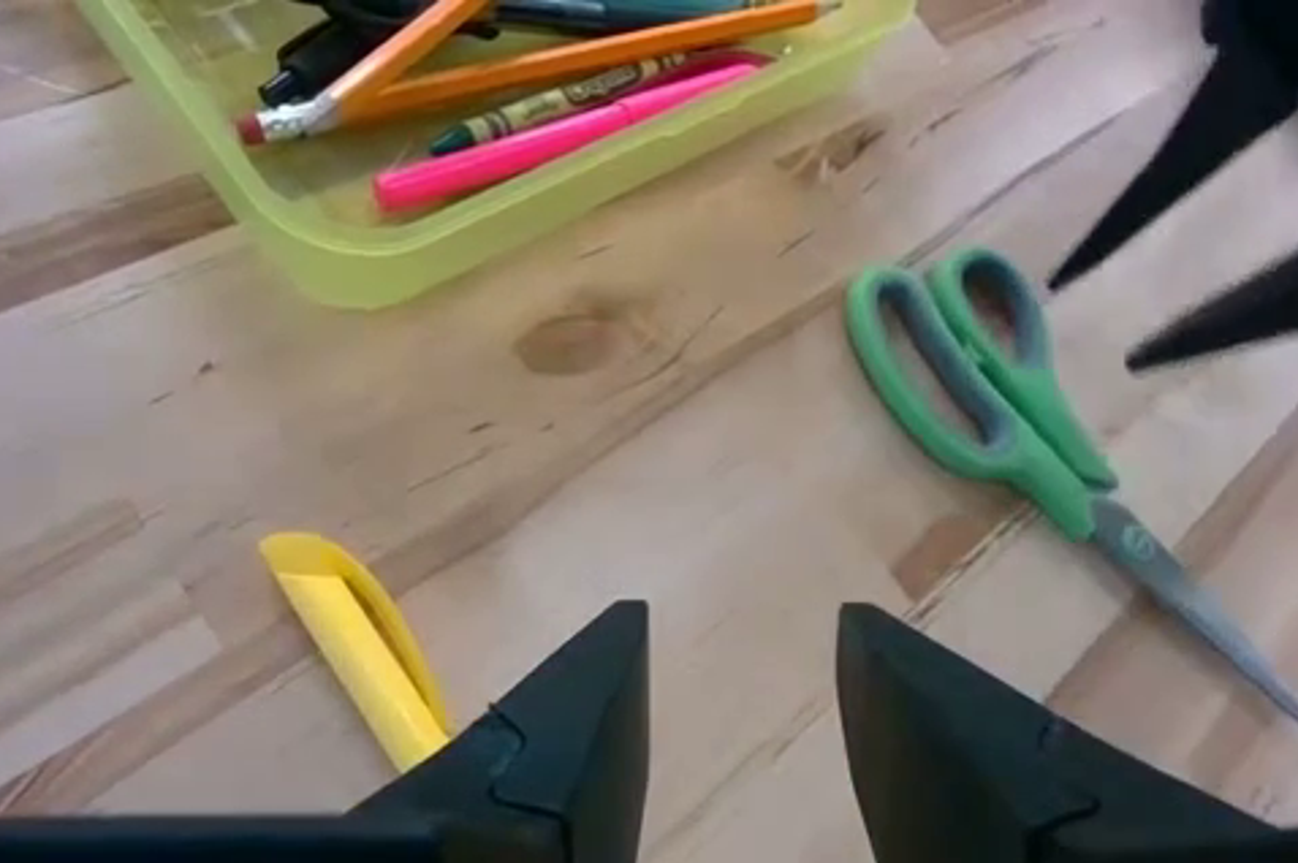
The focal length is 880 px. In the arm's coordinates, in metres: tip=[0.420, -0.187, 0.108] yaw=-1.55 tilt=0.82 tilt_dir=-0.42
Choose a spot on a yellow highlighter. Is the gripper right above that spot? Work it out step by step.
Yellow highlighter: at (338, 598)
Spot straight below the gripper: (532, 736)
Error right in the image ≈ -0.045 m
Error up in the image ≈ 0.025 m
Image right, in the arm's axes = (cos(yaw), sin(yaw)) = (cos(-1.55), sin(-1.55)) = (0.021, -1.000)
Image up, in the arm's axes = (-sin(yaw), cos(yaw)) = (1.000, 0.021)
Move = error right · image right + error up · image up = -0.045 · (0.021, -1.000) + 0.025 · (1.000, 0.021) = (0.024, 0.046) m
Target = tip + move = (0.420, -0.187) + (0.024, 0.046) = (0.444, -0.141) m
Length of the move = √(0.024² + 0.046²) = 0.052 m
Lined up (within 0.02 m)? 0.052 ≥ 0.02, so no
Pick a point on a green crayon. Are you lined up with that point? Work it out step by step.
Green crayon: at (555, 104)
Spot straight below the gripper: (532, 736)
Error right in the image ≈ -0.009 m, ignoring height (the point only appears right of the landing spot because of the viewpoint)
Error up in the image ≈ 0.168 m
Image right, in the arm's axes = (cos(yaw), sin(yaw)) = (cos(-1.55), sin(-1.55)) = (0.021, -1.000)
Image up, in the arm's axes = (-sin(yaw), cos(yaw)) = (1.000, 0.021)
Move = error right · image right + error up · image up = -0.009 · (0.021, -1.000) + 0.168 · (1.000, 0.021) = (0.168, 0.013) m
Target = tip + move = (0.420, -0.187) + (0.168, 0.013) = (0.588, -0.174) m
Length of the move = √(0.168² + 0.013²) = 0.169 m
Lined up (within 0.02 m)? 0.169 ≥ 0.02, so no
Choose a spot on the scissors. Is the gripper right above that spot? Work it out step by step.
Scissors: at (1027, 449)
Spot straight below the gripper: (532, 736)
Error right in the image ≈ 0.141 m
Error up in the image ≈ 0.088 m
Image right, in the arm's axes = (cos(yaw), sin(yaw)) = (cos(-1.55), sin(-1.55)) = (0.021, -1.000)
Image up, in the arm's axes = (-sin(yaw), cos(yaw)) = (1.000, 0.021)
Move = error right · image right + error up · image up = 0.141 · (0.021, -1.000) + 0.088 · (1.000, 0.021) = (0.091, -0.139) m
Target = tip + move = (0.420, -0.187) + (0.091, -0.139) = (0.511, -0.326) m
Length of the move = √(0.091² + (-0.139)²) = 0.166 m
Lined up (within 0.02 m)? 0.166 ≥ 0.02, so no
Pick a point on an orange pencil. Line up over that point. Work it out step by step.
Orange pencil: at (424, 93)
Spot straight below the gripper: (532, 736)
Error right in the image ≈ -0.043 m
Error up in the image ≈ 0.159 m
Image right, in the arm's axes = (cos(yaw), sin(yaw)) = (cos(-1.55), sin(-1.55)) = (0.021, -1.000)
Image up, in the arm's axes = (-sin(yaw), cos(yaw)) = (1.000, 0.021)
Move = error right · image right + error up · image up = -0.043 · (0.021, -1.000) + 0.159 · (1.000, 0.021) = (0.158, 0.046) m
Target = tip + move = (0.420, -0.187) + (0.158, 0.046) = (0.578, -0.141) m
Length of the move = √(0.158² + 0.046²) = 0.165 m
Lined up to begin with (within 0.02 m)? 0.165 ≥ 0.02, so no
